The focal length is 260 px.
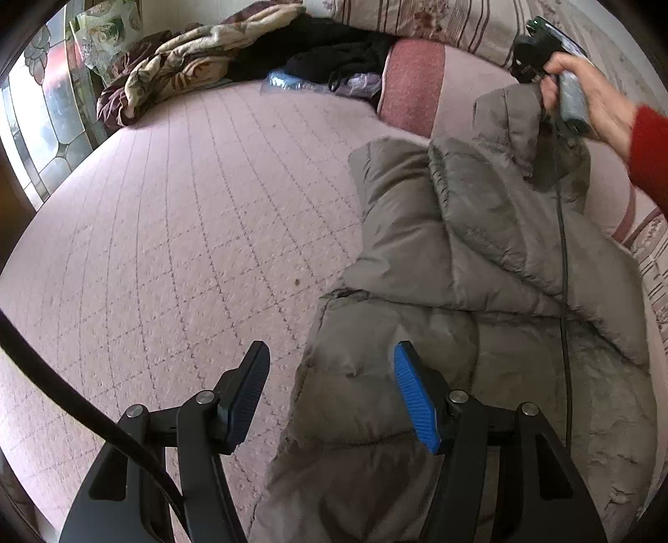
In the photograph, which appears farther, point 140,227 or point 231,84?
point 231,84

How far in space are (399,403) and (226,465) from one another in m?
0.10

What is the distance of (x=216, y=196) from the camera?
229mm

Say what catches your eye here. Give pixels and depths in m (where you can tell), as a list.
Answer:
- stained-glass window [46,109]
- brown patterned blanket [175,67]
- black cable [564,272]
- large grey-green padded jacket [480,293]: 0.144 m
- pink-edged pillow [411,84]: 0.362 m
- pink quilted bed cover [188,217]: 0.211 m

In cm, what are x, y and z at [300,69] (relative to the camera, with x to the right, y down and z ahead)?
(-6.4, -42.2, 38.5)

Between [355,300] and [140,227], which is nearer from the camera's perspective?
[355,300]

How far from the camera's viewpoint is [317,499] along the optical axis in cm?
7.5

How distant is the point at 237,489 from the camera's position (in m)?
0.10

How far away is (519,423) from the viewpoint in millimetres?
55

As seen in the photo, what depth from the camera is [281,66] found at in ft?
1.33

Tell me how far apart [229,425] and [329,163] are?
0.925ft

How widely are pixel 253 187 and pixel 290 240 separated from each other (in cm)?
8.5

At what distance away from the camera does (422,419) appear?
0.07 metres

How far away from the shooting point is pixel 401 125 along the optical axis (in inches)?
16.58

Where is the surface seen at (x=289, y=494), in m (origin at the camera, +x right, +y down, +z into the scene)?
(-0.017, 0.087, 0.076)

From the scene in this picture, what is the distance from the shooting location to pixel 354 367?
0.12 meters

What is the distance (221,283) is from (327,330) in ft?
0.30

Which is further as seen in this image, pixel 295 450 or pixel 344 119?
pixel 344 119
